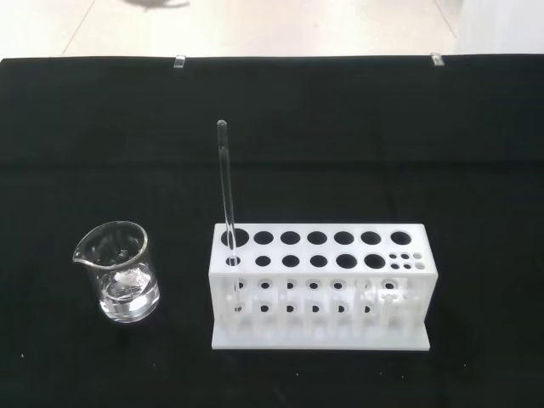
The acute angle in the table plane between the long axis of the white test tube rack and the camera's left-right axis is 2°.
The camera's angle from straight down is 47°.
